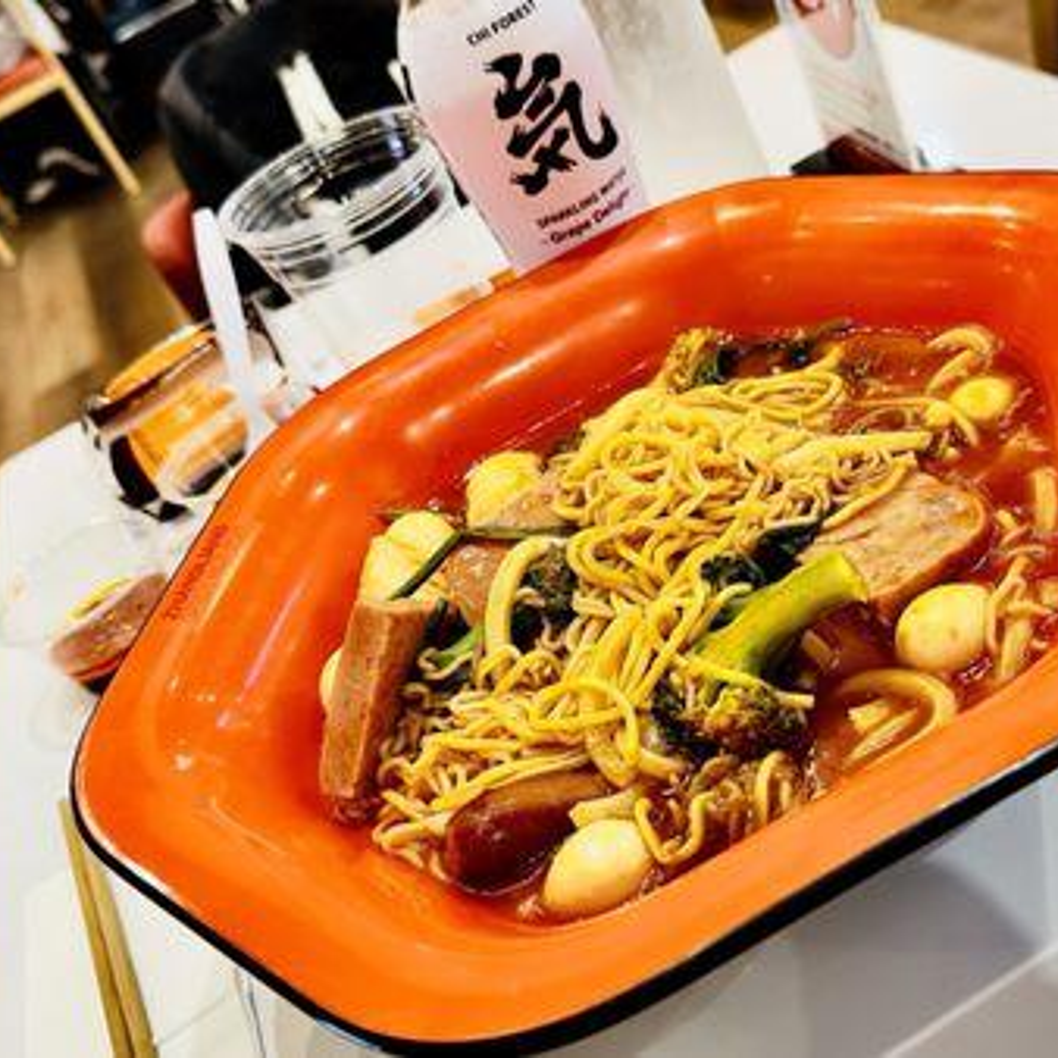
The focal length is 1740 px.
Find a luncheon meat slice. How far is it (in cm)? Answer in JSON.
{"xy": [367, 699], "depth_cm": 47.7}
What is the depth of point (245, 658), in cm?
51.3
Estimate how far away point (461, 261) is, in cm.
73.2
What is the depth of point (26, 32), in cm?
244.3
